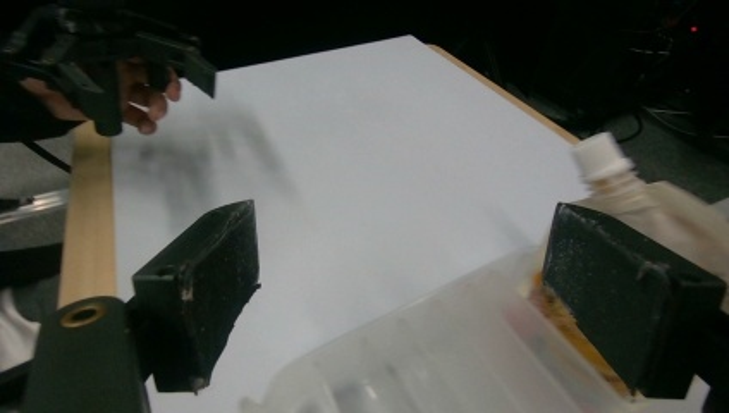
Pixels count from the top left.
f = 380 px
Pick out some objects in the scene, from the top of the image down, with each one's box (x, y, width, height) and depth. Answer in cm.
- plastic bottle with white cap: [573, 133, 156, 149], 15.7 cm
- translucent plastic container: [241, 248, 467, 165], 26.4 cm

